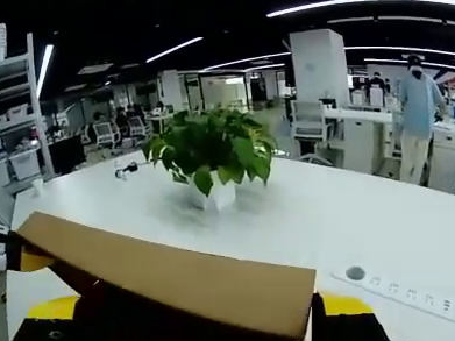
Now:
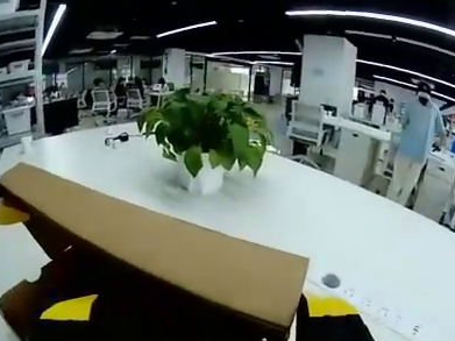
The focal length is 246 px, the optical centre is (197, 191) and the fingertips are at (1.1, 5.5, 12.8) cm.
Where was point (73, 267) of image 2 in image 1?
[102, 301]
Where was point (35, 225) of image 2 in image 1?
[59, 268]
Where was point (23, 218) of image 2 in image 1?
[48, 262]
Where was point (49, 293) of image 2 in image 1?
[82, 327]
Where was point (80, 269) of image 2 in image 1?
[106, 303]
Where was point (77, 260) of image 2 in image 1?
[104, 293]
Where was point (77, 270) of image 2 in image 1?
[104, 304]
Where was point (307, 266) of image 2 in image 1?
[315, 276]
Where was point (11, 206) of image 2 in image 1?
[33, 253]
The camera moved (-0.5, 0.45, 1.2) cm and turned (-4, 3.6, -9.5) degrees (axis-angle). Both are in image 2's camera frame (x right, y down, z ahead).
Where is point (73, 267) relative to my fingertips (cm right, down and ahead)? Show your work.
Match in image 1: (102, 301)
Lens distortion: too large to triangulate
Depth: about 30.2 cm
Right of the camera: about -17.4 cm
Down from the camera: about 10.6 cm
From the fingertips = (right, down, depth) - fingertips = (-17.4, 10.6, 30.2) - (1.1, 5.5, 12.8) = (-18.5, 5.1, 17.4) cm
If I closed now, would that point be between the fingertips? no
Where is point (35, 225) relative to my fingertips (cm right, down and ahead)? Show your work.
Match in image 1: (59, 268)
Lens distortion: too large to triangulate
Depth: about 24.7 cm
Right of the camera: about -19.5 cm
Down from the camera: about 4.1 cm
From the fingertips = (right, down, depth) - fingertips = (-19.5, 4.1, 24.7) - (1.1, 5.5, 12.8) = (-20.6, -1.4, 11.9) cm
If I closed now, would that point be between the fingertips? no
